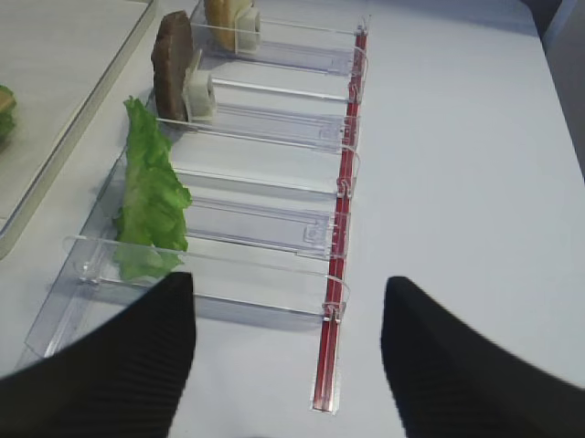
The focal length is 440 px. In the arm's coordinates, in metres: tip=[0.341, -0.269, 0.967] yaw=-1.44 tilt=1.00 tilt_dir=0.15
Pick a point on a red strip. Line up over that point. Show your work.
Red strip: at (335, 301)
Going straight down, the gripper lands at: (300, 417)
Error right in the picture ≈ 0.024 m
Error up in the picture ≈ 0.073 m
Picture right, in the arm's axes = (cos(yaw), sin(yaw)) = (cos(-1.44), sin(-1.44)) = (0.130, -0.991)
Picture up, in the arm's axes = (-sin(yaw), cos(yaw)) = (0.991, 0.130)
Move = error right * picture right + error up * picture up = 0.024 * (0.130, -0.991) + 0.073 * (0.991, 0.130) = (0.075, -0.014) m
New position = tip + move = (0.341, -0.269) + (0.075, -0.014) = (0.416, -0.283) m
Length of the move = sqrt(0.075^2 + (-0.014)^2) = 0.076 m
Lined up to begin with (within 0.02 m)? 0.076 >= 0.02, so no
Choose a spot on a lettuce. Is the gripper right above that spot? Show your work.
Lettuce: at (151, 195)
Going straight down, the gripper lands at: (300, 417)
Error right in the picture ≈ -0.088 m
Error up in the picture ≈ 0.108 m
Picture right, in the arm's axes = (cos(yaw), sin(yaw)) = (cos(-1.44), sin(-1.44)) = (0.130, -0.991)
Picture up, in the arm's axes = (-sin(yaw), cos(yaw)) = (0.991, 0.130)
Move = error right * picture right + error up * picture up = -0.088 * (0.130, -0.991) + 0.108 * (0.991, 0.130) = (0.096, 0.101) m
New position = tip + move = (0.341, -0.269) + (0.096, 0.101) = (0.437, -0.168) m
Length of the move = sqrt(0.096^2 + 0.101^2) = 0.139 m
Lined up (within 0.02 m)? 0.139 >= 0.02, so no
